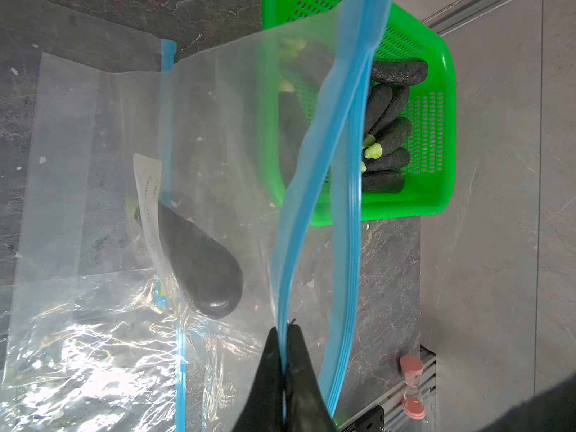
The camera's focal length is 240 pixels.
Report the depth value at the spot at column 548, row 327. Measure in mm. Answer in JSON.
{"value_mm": 454}
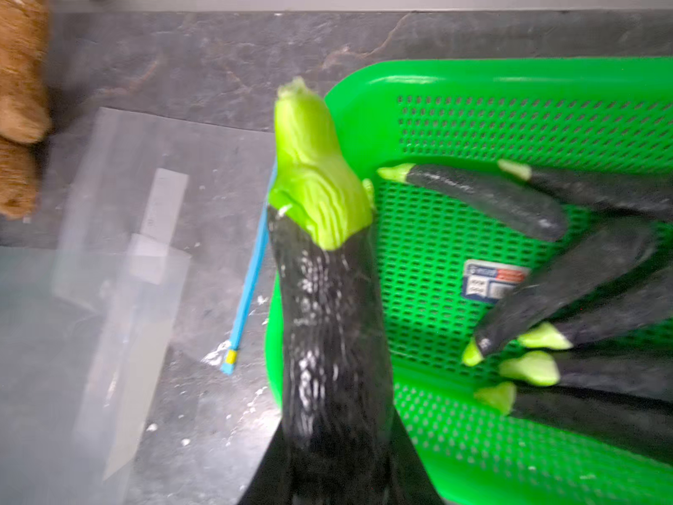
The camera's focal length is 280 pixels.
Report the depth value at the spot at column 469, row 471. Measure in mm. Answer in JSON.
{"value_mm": 187}
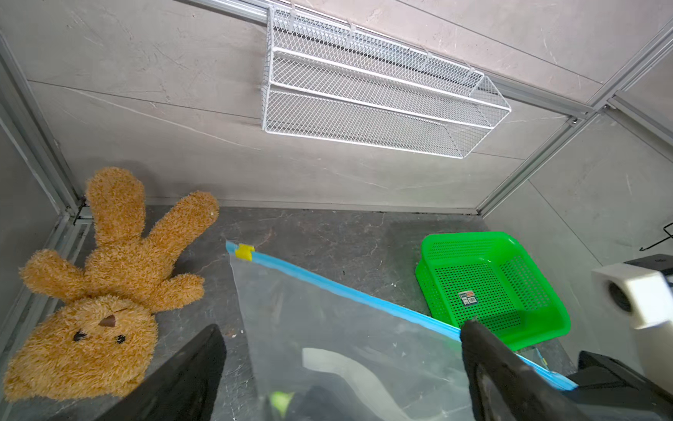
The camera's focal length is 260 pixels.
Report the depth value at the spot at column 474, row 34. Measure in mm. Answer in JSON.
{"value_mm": 459}
